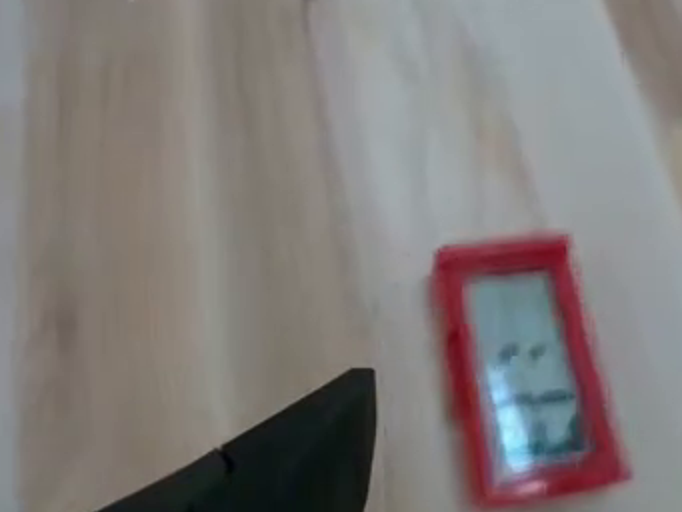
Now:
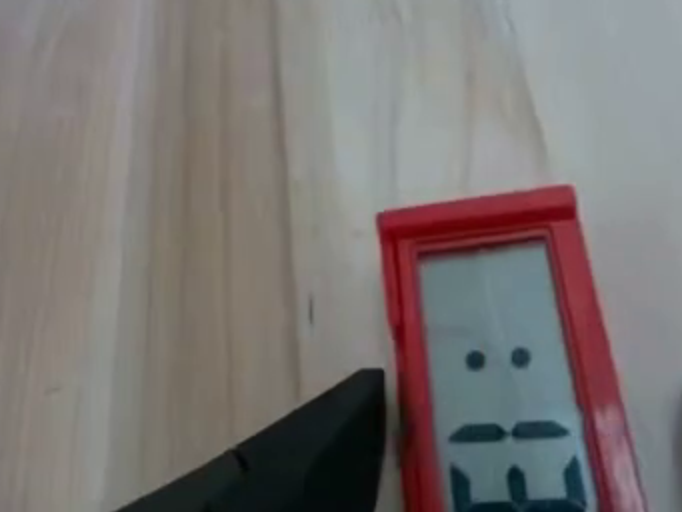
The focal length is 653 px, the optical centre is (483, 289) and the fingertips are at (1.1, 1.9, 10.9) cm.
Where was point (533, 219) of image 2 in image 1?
[539, 256]
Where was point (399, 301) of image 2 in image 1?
[456, 312]
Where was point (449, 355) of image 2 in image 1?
[491, 348]
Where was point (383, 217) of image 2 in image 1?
[441, 252]
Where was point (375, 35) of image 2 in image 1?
[399, 88]
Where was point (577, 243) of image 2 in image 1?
[568, 273]
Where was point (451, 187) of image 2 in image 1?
[469, 220]
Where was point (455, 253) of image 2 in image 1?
[489, 278]
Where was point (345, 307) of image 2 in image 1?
[396, 309]
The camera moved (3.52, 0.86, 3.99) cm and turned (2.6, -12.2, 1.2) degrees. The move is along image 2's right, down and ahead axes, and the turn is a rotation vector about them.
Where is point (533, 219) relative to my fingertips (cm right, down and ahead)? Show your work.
In image 1: (539, 256)
Lens distortion: small
With the camera's turn undone = (539, 256) rotated by (-2.6, 12.2, -1.2) degrees = (683, 282)
Disparity in x = 683 - 533 = 150 px
Pixels from centre = 683 - 483 = 200 px
Depth = (focal length * move right - pixels from centre * move ahead) / disparity = (653 * 3.52 - 200 * 3.99) / 150 = (2298.56 - 798) / 150 = 1500.56 / 150 = 10.0 cm
Right of the camera = (x - centre x) * depth / focal length = (533 - 483) * 10.0 / 653 = 0.8 cm
Down from the camera = (y - centre y) * depth / focal length = (219 - 289) * 10.0 / 653 = -1.1 cm
From the fingertips = (right, down, depth) - fingertips = (0.8, -1.1, 10.0) - (1.1, 1.9, 10.9) = (-0.3, -3.0, -0.9) cm
Is that point where the fingertips would close? no
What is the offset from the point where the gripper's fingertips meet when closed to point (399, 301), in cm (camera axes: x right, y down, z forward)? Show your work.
In image 1: (456, 312)
Lens distortion: small
With the camera's turn undone = (456, 312) rotated by (-2.6, 12.2, -1.2) degrees = (597, 341)
Disparity in x = 597 - 399 = 198 px
Pixels from centre = 597 - 483 = 114 px
Depth = (focal length * move right - pixels from centre * move ahead) / disparity = (653 * 3.52 - 114 * 3.99) / 198 = (2298.56 - 454.86) / 198 = 1843.7 / 198 = 9.3 cm
Right of the camera = (x - centre x) * depth / focal length = (399 - 483) * 9.3 / 653 = -1.2 cm
Down from the camera = (y - centre y) * depth / focal length = (301 - 289) * 9.3 / 653 = 0.2 cm
From the fingertips = (right, down, depth) - fingertips = (-1.2, 0.2, 9.3) - (1.1, 1.9, 10.9) = (-2.3, -1.7, -1.6) cm
Is that point where the fingertips would close? no
